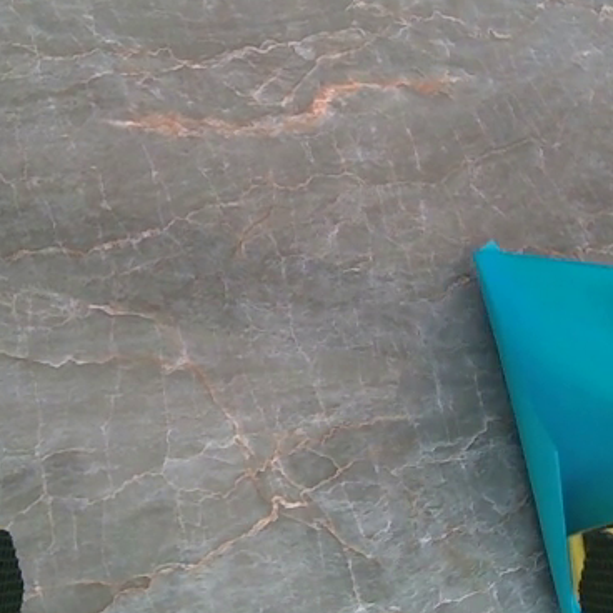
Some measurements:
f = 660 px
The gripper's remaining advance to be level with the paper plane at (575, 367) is 7.7 in.
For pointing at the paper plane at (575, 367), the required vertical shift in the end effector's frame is down.
